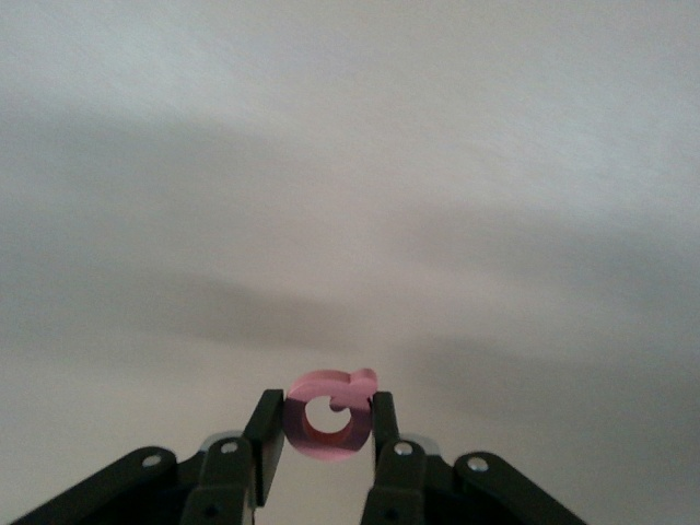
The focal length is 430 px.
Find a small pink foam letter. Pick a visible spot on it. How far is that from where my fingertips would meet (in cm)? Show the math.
Where the fingertips would meet: at (326, 427), depth ≈ 16.4 cm
Small pink foam letter: at (325, 387), depth ≈ 14.8 cm
Ahead = object depth − fingertip depth = 14.8 − 16.4 = -1.6 cm
Right of the fingertips ≈ 0.0 cm
Down from the fingertips ≈ -2.0 cm
Distance = √(ahead² + right² + down²) = √((-1.6)² + 0.0² + (-2.0)²) = 2.6 cm
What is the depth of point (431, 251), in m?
0.232
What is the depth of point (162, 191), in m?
0.230
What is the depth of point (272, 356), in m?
0.254
